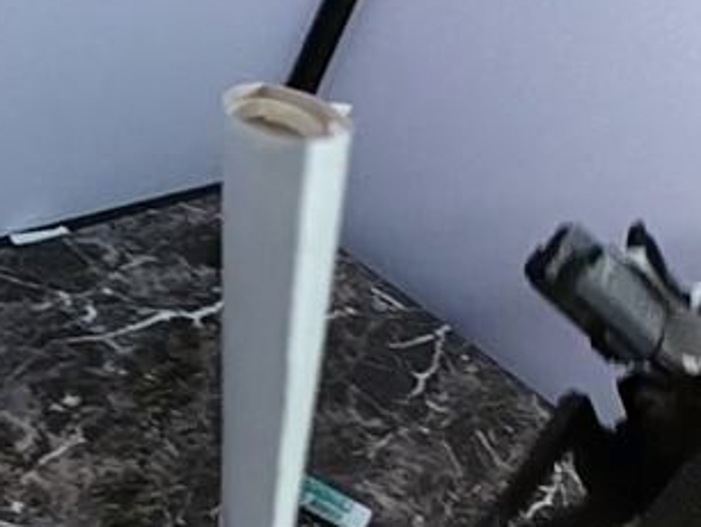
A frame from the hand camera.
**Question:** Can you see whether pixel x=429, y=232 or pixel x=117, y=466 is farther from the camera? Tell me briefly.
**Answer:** It's pixel x=429, y=232.

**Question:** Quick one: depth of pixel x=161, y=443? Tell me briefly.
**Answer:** It's roughly 53.5 cm from the lens.

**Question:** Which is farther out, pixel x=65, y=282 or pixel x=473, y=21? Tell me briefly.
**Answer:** Pixel x=473, y=21 is deeper.

